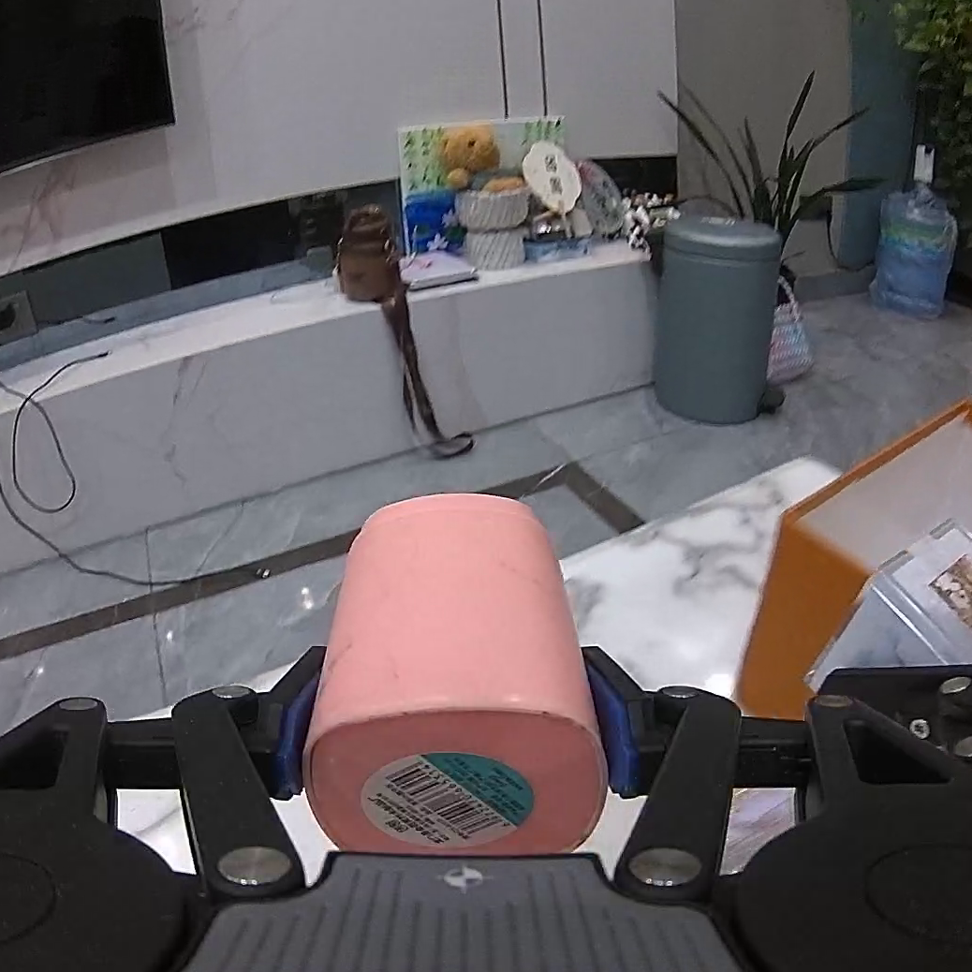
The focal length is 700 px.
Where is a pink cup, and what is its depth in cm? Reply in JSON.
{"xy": [455, 668], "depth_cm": 10.9}
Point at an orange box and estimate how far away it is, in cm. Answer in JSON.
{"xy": [816, 583], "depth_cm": 26.2}
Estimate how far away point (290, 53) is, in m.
1.137
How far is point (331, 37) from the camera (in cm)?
115.2
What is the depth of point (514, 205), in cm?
131.3
